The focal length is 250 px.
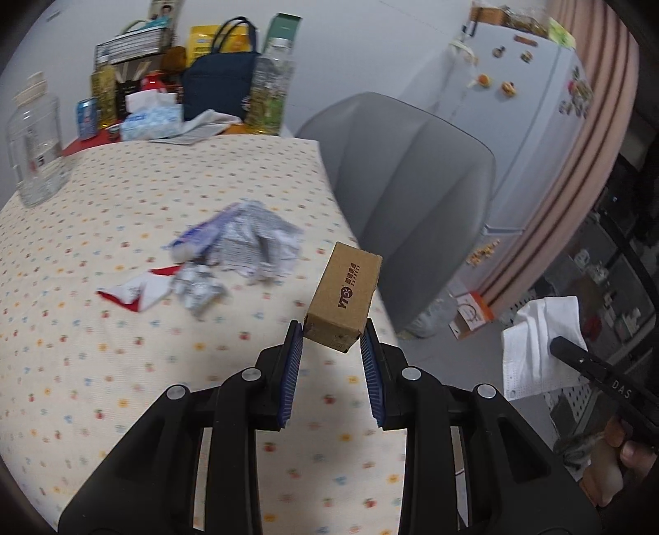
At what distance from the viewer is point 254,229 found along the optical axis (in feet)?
0.641

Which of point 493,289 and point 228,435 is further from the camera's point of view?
point 493,289

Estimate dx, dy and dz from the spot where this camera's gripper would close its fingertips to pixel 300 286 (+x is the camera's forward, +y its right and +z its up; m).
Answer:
(0.102, -0.026, 0.014)

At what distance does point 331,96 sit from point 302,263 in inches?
34.68

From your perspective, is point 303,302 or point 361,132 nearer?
point 303,302

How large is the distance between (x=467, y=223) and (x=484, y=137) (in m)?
0.666

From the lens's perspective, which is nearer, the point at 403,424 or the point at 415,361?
the point at 403,424

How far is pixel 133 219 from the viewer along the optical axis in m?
0.229

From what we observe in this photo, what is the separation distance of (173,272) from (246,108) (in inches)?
19.61

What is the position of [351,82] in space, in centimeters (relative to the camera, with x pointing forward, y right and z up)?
(81.2, 8.6, 71.4)

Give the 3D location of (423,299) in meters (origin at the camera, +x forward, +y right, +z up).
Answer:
(0.466, 0.183, -0.069)

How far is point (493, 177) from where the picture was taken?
1.289ft

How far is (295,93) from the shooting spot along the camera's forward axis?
2.593ft

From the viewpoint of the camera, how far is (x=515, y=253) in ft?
3.559

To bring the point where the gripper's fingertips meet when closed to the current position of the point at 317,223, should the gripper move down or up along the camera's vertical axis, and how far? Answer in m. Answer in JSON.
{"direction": "up", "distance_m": 0.084}

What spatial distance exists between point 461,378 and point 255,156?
121.6 centimetres

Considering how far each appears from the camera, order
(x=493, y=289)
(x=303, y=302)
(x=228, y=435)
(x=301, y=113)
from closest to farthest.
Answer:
(x=228, y=435)
(x=303, y=302)
(x=301, y=113)
(x=493, y=289)

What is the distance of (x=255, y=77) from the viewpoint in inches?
16.10

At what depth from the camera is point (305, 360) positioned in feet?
0.597

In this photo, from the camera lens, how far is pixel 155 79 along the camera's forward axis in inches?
14.64

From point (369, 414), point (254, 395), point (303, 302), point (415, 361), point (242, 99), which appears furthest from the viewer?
point (415, 361)

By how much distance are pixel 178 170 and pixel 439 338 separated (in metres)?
1.246

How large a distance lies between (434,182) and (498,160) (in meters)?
0.540

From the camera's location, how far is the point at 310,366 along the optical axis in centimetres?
18.0

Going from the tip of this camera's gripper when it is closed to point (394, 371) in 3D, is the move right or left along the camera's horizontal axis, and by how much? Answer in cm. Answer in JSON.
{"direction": "right", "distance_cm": 2.3}

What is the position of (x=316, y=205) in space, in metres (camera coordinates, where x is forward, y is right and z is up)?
(0.338, -0.017, 0.079)

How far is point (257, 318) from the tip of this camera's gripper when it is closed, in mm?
89
